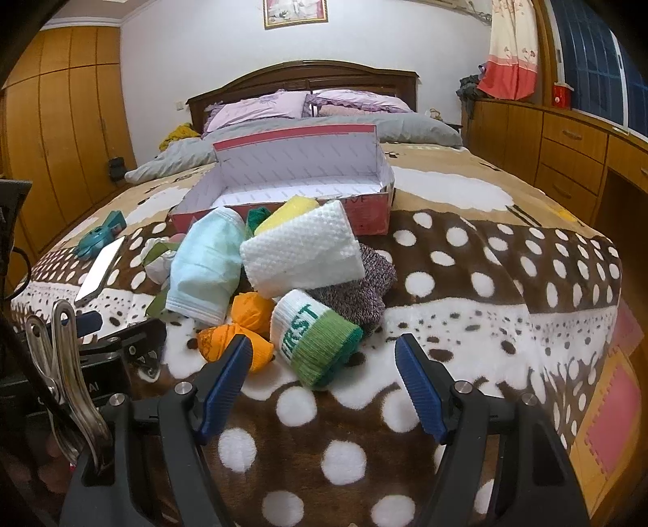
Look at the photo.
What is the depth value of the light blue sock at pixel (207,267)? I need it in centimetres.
Roughly 19.3 centimetres.
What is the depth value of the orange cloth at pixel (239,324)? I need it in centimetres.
Roughly 17.1 centimetres.
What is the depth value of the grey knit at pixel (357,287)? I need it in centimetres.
Roughly 18.2 centimetres.
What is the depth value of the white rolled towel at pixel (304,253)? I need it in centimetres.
Roughly 15.6 centimetres.
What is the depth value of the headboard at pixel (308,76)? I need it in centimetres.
Roughly 167.6 centimetres.
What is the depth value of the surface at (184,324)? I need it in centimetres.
Roughly 20.7 centimetres.
